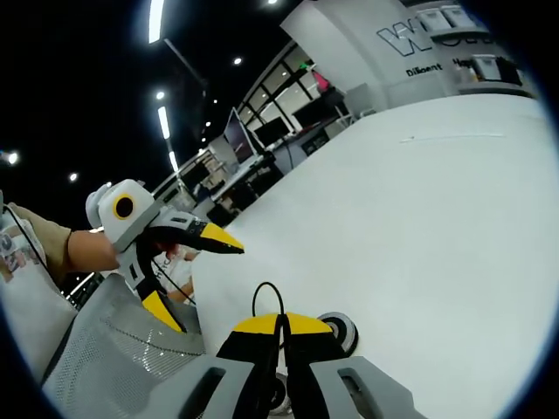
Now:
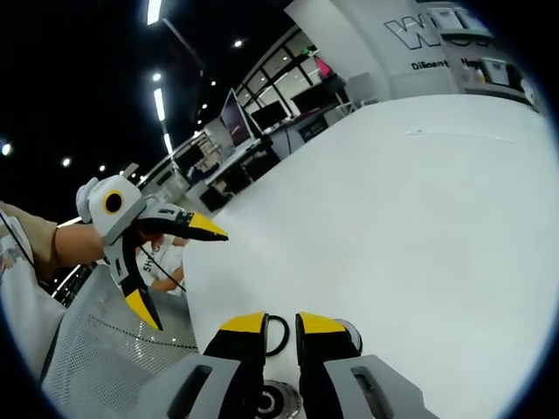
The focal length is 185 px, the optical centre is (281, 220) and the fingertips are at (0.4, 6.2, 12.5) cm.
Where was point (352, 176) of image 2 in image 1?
[349, 186]
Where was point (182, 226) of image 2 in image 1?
[194, 236]
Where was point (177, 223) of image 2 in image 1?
[189, 232]
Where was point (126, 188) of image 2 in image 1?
[137, 193]
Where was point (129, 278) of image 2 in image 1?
[146, 281]
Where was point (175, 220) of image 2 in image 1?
[187, 229]
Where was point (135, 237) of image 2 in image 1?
[149, 245]
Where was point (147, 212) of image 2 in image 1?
[159, 219]
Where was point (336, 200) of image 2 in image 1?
[335, 208]
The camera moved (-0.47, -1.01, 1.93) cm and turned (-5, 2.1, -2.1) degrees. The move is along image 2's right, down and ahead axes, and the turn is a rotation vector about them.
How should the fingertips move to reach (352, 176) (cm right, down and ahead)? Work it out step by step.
Match in image 1: (349, 186)
Lens distortion: small
With the camera's turn undone = (349, 186) rotated by (5, -2.1, 2.1) degrees = (344, 172)
Parallax in x = 344 - 352 = -8 px, too small to triangulate
Estimated depth ≈ 31.2 cm
Right of the camera ≈ 12.8 cm
Down from the camera ≈ -8.0 cm
Offset = (right, down, depth) - fingertips = (12.8, -8.0, 31.2) - (0.4, 6.2, 12.5) = (12.4, -14.2, 18.7) cm
Between the fingers? no
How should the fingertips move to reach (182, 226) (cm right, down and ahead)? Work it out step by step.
Match in image 1: (194, 236)
Lens distortion: small
With the camera's turn undone = (194, 236) rotated by (5, -2.1, 2.1) degrees = (186, 217)
Parallax in y = 217 - 226 = -9 px, too small to triangulate
Estimated depth ≈ 18.6 cm
Right of the camera ≈ -11.2 cm
Down from the camera ≈ 0.7 cm
Offset = (right, down, depth) - fingertips = (-11.2, 0.7, 18.6) - (0.4, 6.2, 12.5) = (-11.6, -5.5, 6.1) cm
Between the fingers? no
